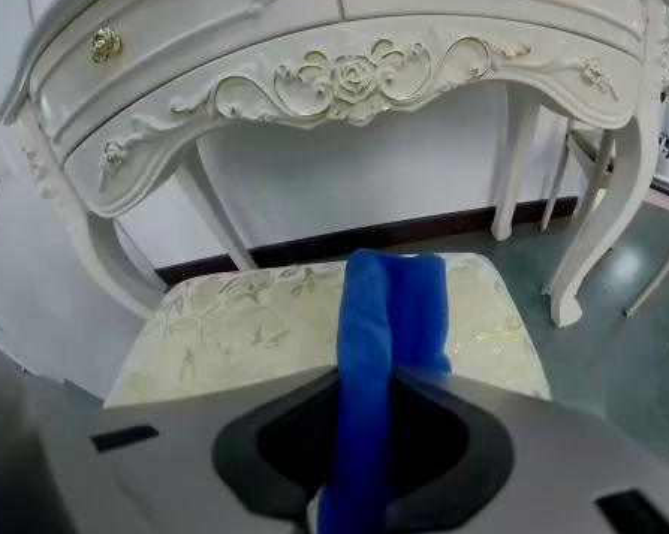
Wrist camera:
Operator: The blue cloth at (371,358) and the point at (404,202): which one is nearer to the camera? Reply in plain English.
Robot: Of the blue cloth at (371,358) and the point at (404,202), the camera is closer to the blue cloth at (371,358).
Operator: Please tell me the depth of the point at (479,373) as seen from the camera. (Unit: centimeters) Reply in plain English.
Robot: Looking through the camera, the point at (479,373) is about 9.8cm away.
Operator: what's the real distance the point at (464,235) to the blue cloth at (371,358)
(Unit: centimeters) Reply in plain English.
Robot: The straight-line distance between the point at (464,235) and the blue cloth at (371,358) is 82.4cm.
